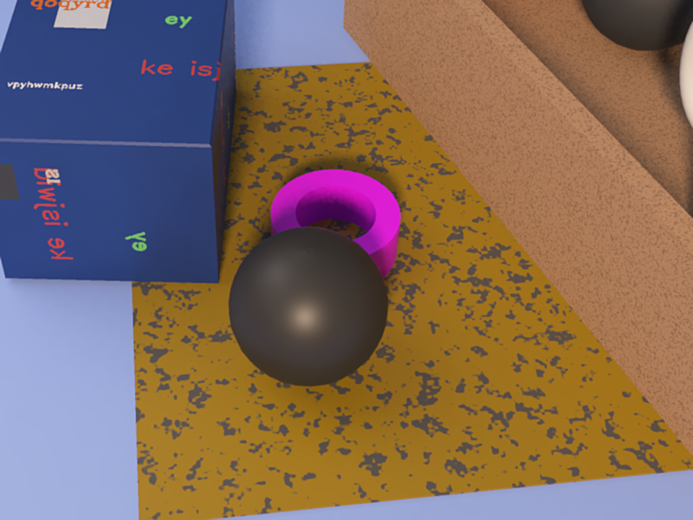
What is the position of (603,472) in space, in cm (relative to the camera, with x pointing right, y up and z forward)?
(9.0, -7.4, 41.8)

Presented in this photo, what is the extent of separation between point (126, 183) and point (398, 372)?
121mm

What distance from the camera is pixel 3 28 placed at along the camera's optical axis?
58.1 centimetres

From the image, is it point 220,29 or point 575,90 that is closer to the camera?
point 220,29

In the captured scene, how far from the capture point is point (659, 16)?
0.543 m

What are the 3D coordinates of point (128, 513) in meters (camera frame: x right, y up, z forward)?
(-0.073, -0.084, 0.400)

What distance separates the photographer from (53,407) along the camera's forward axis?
0.428 m

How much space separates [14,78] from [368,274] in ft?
0.493

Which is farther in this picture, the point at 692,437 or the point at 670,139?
the point at 670,139

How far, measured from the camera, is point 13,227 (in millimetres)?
447

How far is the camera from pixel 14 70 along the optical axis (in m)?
0.443

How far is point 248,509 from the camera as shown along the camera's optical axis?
0.402 meters

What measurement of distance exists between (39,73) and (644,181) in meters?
0.222

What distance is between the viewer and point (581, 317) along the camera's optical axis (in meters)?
0.466

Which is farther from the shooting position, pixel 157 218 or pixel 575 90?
pixel 575 90

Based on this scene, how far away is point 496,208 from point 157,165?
0.497 ft

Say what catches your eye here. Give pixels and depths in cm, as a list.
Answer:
- ball [308,306]: 39.9 cm

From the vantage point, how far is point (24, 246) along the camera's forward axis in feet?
1.491
